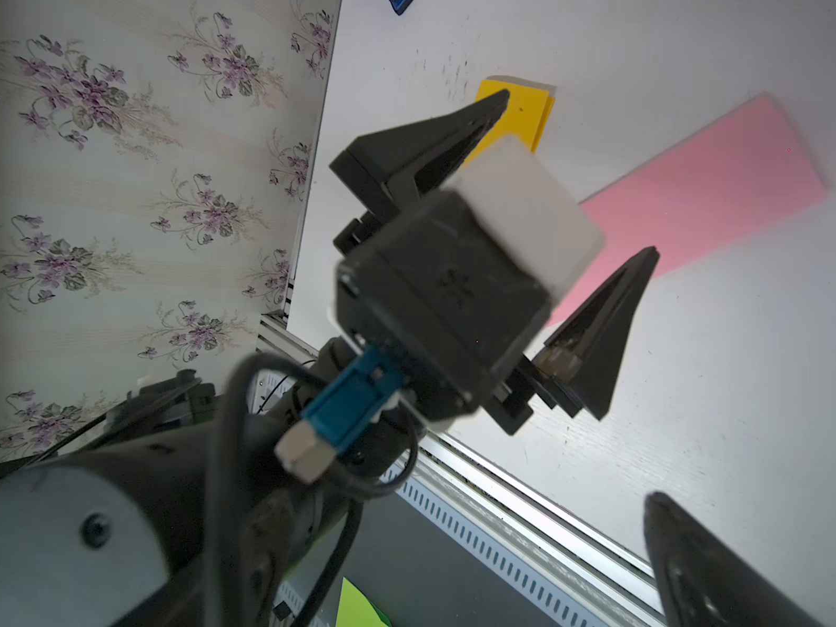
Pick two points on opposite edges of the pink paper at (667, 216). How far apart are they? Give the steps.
Physical span: about 10.7 cm
Edges: (642, 165), (690, 261)
Apparent span = sqrt((690 - 642)^2 + (261 - 165)^2) = 107 px
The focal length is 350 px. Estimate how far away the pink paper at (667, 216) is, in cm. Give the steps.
Depth = focal length * physical span / apparent span = 350 * 10.7 / 107 = 35.0 cm
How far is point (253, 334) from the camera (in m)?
0.758
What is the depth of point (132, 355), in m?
0.594
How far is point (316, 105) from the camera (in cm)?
71.5
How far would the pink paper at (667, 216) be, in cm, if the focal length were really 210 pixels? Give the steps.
Depth = focal length * physical span / apparent span = 210 * 10.7 / 107 = 21.0 cm
